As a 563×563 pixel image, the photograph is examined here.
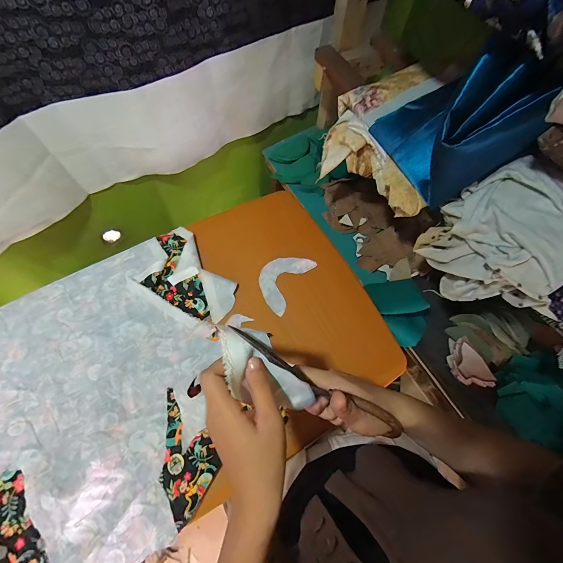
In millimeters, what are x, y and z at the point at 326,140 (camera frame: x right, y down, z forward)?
(87, -272, 579)

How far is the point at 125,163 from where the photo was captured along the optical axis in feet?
2.366

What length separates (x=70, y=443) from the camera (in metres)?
0.478

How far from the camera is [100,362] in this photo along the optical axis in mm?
516

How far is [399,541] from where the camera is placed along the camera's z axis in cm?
20.2

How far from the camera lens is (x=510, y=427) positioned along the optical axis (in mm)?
596

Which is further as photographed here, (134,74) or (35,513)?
(134,74)

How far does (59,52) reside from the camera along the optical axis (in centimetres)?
49.1

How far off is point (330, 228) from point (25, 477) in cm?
74.5

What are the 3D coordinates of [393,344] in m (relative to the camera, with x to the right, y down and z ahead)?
(0.213, 0.119, 0.568)

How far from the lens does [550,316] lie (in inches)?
17.32

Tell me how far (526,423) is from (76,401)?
84.1 cm

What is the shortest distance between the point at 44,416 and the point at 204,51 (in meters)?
0.728

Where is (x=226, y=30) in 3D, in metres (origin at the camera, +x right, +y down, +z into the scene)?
(-0.108, -0.496, 0.592)

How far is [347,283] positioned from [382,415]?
1.181ft

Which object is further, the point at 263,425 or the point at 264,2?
the point at 264,2

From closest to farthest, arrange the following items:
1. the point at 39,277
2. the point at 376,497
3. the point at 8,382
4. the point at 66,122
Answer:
1. the point at 376,497
2. the point at 8,382
3. the point at 66,122
4. the point at 39,277

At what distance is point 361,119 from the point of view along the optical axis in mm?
512

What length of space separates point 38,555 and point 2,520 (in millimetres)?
76

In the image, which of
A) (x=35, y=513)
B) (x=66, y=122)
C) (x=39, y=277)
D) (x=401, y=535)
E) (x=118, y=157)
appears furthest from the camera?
(x=39, y=277)

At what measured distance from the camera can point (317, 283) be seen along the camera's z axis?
612 mm

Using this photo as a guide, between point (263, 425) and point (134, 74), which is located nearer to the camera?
point (263, 425)

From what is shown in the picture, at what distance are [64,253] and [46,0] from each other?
60.4 centimetres
